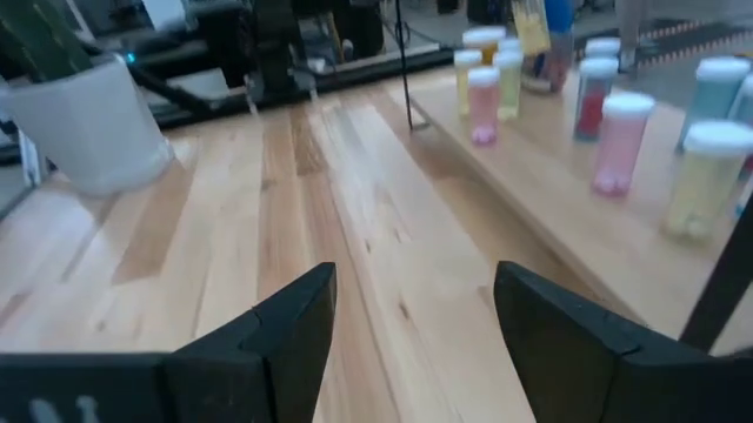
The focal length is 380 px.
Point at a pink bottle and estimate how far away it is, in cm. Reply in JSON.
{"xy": [628, 106], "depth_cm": 22.2}
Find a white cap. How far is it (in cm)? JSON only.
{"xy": [720, 139], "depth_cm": 18.0}
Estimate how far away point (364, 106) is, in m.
0.608
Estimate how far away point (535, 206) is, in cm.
26.1
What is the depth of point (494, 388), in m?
0.207
